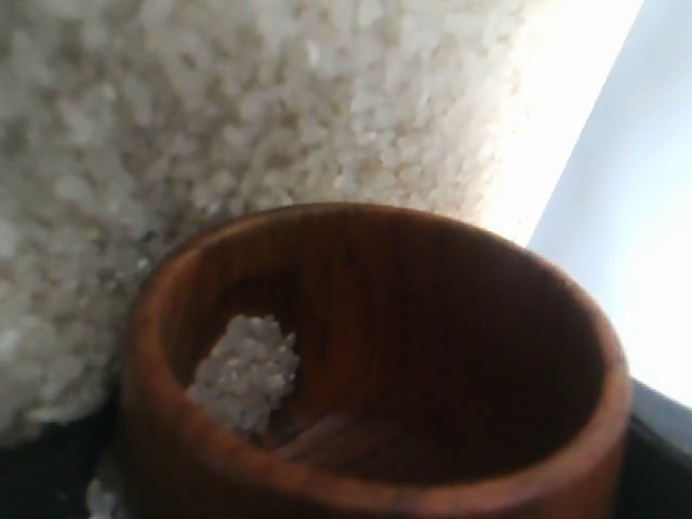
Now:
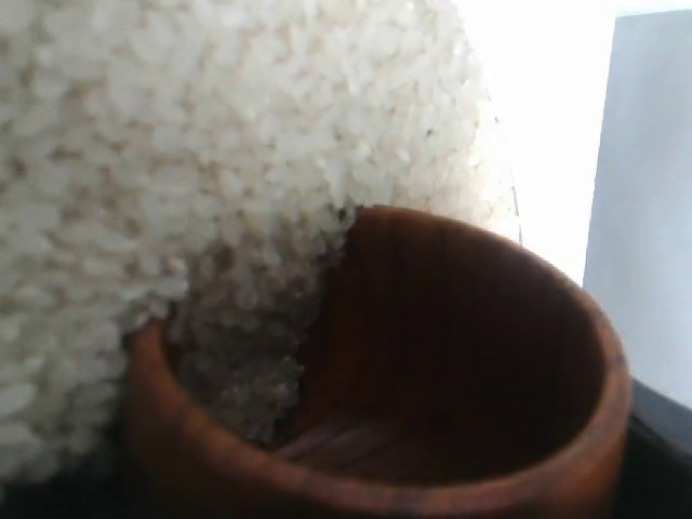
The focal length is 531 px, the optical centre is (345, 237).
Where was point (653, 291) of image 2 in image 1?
[601, 208]
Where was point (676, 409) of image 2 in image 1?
on the gripper
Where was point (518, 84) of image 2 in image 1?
out of view
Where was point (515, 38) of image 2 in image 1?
out of view
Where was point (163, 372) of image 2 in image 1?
on the gripper
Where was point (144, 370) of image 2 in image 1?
on the gripper
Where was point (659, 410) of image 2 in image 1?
on the gripper
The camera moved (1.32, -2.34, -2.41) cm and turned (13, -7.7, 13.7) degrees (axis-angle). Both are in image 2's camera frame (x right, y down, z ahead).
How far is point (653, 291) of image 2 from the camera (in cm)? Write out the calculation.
Same point in image 1: (601, 208)
Lens distortion: small
With the camera's turn undone = (601, 208) rotated by (-13, 7.7, -13.7) degrees = (694, 257)
Shift in x = 694 - 653 = 41 px
Pixels from centre = 694 - 345 = 349 px
Depth = (focal length × move right - pixels from centre × move ahead) / shift = (531 × 1.32 - 349 × (-2.41)) / 41 = (700.92 - (-841.09)) / 41 = 1542.01 / 41 = 37.6 cm
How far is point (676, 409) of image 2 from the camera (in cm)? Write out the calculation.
Same point in image 1: it moves with the camera, so can't triangulate
Depth by eye ≈ 7.9 cm
